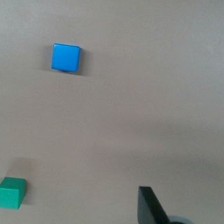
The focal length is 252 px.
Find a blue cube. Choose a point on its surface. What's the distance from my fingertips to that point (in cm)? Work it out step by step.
Where the fingertips would meet: at (66, 192), depth ≈ 16.4 cm
Blue cube: at (66, 57), depth ≈ 48.9 cm
Ahead = object depth - fingertip depth = 48.9 - 16.4 = 32.5 cm
Right of the fingertips ≈ -2.2 cm
Down from the fingertips ≈ -14.4 cm
Straight-line distance = √(ahead² + right² + down²) = √(32.5² + (-2.2)² + (-14.4)²) = 35.6 cm
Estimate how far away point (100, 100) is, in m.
0.548
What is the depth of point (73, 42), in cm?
52.8
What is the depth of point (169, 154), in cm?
56.5
